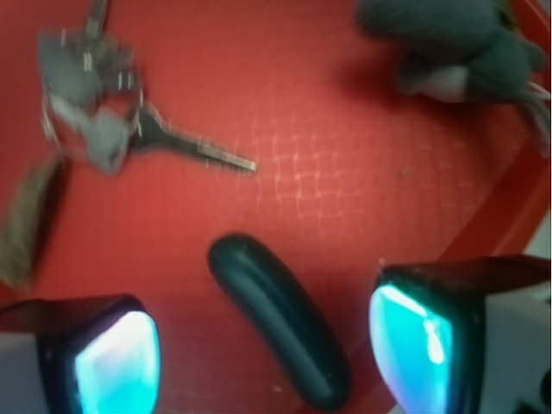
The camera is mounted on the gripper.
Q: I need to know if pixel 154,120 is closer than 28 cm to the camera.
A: Yes
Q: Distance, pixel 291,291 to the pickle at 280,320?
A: 1.0 cm
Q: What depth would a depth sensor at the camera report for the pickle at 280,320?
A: 9.6 cm
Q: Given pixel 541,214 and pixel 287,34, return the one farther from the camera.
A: Pixel 287,34
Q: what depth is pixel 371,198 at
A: 11.5 cm
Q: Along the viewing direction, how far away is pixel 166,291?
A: 11.6 cm
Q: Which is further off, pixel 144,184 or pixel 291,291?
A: Pixel 144,184
